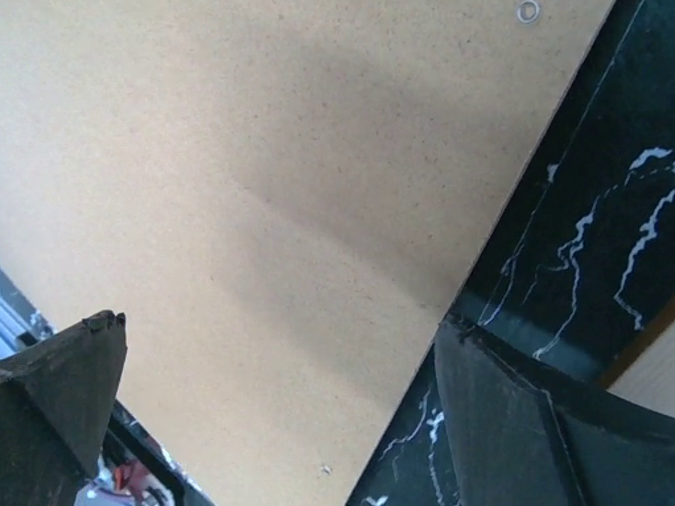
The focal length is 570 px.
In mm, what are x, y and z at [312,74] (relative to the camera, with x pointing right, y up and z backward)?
(-7, 50, -160)

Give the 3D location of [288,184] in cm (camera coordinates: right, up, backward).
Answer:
(-1.6, 2.2, -18.6)

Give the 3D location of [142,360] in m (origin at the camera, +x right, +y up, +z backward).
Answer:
(-0.111, -0.061, -0.319)

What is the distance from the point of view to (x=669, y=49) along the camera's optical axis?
11.1 cm

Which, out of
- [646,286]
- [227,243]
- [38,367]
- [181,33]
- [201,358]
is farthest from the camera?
[201,358]

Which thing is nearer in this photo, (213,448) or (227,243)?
(227,243)

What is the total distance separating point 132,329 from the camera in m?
0.309

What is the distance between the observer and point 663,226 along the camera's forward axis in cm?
12.6

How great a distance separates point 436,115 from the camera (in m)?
0.143

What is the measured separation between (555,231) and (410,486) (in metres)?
0.126

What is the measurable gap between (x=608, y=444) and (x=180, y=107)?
6.97 inches

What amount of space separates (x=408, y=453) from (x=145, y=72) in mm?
169

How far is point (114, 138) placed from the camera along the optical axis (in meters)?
0.238

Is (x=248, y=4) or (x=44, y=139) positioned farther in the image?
(x=44, y=139)

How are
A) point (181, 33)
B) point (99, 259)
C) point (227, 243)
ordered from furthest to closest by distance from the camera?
1. point (99, 259)
2. point (227, 243)
3. point (181, 33)

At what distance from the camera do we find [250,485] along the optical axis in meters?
0.303

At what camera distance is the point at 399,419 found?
0.678ft

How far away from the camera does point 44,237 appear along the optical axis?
33.3cm

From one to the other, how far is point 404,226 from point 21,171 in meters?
0.249

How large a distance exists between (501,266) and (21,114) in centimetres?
25.3

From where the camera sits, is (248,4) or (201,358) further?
(201,358)

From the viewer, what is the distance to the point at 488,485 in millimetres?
107

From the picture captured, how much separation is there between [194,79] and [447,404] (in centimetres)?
13.1
